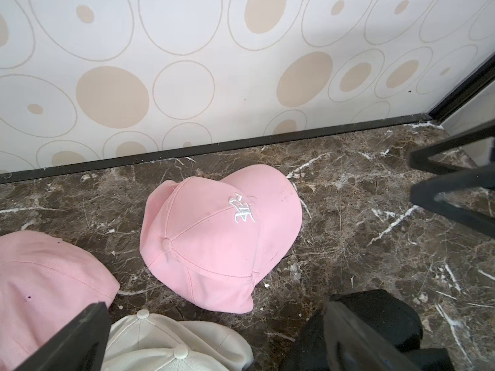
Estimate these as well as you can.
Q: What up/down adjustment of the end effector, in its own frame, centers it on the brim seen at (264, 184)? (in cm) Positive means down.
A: 7.2
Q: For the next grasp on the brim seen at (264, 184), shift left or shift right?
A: right
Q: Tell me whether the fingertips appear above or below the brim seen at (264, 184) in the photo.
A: Below
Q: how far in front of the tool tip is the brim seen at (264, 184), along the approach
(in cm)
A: 26.2
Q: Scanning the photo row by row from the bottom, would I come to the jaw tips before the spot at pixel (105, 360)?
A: No
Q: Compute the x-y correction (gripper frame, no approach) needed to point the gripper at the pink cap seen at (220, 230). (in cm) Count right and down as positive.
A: [0.7, 7.8]
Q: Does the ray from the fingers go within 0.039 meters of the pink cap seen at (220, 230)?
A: No
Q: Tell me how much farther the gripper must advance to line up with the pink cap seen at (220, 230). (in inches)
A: 6.2
